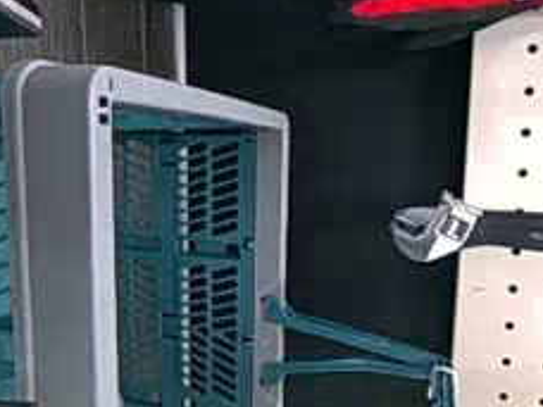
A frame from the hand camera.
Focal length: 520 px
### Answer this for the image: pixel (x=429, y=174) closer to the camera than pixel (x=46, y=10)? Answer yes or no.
No

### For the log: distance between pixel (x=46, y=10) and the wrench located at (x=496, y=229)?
31.3 centimeters

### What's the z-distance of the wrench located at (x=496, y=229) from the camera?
30.1 centimeters

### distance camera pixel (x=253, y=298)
34.0 centimeters

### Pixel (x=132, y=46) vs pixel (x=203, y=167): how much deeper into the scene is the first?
8.4 centimeters

